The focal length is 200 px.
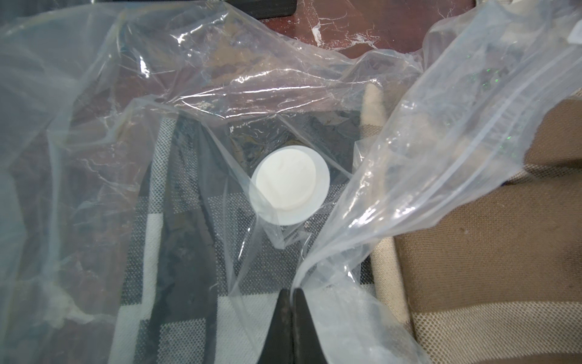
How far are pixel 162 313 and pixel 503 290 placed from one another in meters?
0.26

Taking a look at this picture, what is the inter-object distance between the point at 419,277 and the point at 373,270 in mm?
31

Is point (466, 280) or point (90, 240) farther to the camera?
point (90, 240)

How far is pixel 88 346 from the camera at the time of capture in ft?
0.51

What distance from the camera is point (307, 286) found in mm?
153

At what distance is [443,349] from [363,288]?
5.6 cm

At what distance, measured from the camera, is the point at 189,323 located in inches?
5.91

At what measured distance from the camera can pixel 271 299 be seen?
0.16 meters

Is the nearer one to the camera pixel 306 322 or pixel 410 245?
pixel 306 322

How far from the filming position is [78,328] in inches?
6.21

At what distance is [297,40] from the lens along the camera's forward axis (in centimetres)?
27.0

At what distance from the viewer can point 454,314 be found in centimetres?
14.2

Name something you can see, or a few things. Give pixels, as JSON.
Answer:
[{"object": "round white valve", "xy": [289, 184]}, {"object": "grey-and-white checked cloth", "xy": [220, 207]}]

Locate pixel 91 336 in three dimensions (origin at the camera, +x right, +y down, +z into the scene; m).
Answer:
(-0.153, 0.112, 0.156)

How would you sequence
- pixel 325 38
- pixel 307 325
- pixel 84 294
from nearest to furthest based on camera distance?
pixel 307 325, pixel 84 294, pixel 325 38

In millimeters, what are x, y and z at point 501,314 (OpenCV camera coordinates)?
(156, 92, 149)

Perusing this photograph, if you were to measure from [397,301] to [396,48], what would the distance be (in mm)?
290

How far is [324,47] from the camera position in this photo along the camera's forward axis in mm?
271
